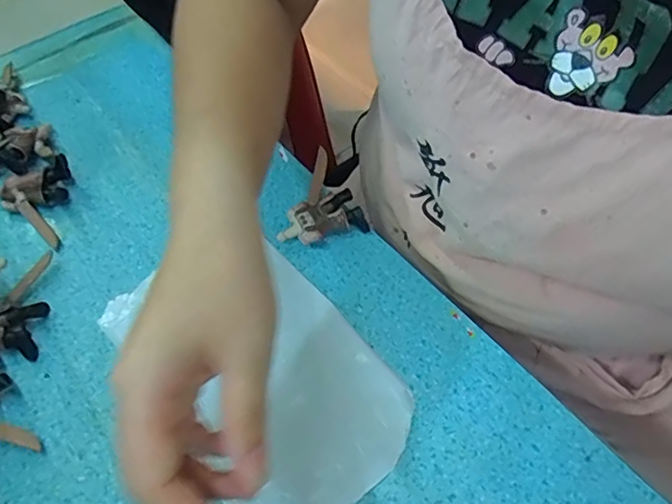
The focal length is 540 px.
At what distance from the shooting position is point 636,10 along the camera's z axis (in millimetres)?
203

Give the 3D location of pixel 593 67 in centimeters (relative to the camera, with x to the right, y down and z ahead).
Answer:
(10.9, -7.8, 22.6)

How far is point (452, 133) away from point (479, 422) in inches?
6.32

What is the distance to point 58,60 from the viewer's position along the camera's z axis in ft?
1.655

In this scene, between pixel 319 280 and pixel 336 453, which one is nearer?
pixel 336 453

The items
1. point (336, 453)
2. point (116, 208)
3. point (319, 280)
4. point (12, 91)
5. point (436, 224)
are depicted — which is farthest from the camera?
point (12, 91)

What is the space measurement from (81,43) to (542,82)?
1.502ft

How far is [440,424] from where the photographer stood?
300mm

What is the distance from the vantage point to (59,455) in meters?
0.301

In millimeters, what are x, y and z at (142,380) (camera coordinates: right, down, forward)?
(-71, 47, 198)

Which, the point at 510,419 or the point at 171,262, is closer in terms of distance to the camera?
the point at 171,262

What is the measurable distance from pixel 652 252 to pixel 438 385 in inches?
5.43

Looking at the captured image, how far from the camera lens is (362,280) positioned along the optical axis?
35.7cm

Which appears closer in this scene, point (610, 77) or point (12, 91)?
point (610, 77)

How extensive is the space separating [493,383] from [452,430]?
3.8 cm

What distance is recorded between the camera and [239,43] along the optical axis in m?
0.308

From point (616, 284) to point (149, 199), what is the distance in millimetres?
317

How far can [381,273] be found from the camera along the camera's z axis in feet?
1.180

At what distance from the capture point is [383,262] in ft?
1.198

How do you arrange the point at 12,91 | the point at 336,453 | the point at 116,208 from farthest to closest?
the point at 12,91 → the point at 116,208 → the point at 336,453

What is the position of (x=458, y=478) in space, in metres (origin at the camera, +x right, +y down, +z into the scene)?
(0.065, 0.119, 0.282)

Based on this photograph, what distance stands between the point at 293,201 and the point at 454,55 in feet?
0.630

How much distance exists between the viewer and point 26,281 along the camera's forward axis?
0.357 metres
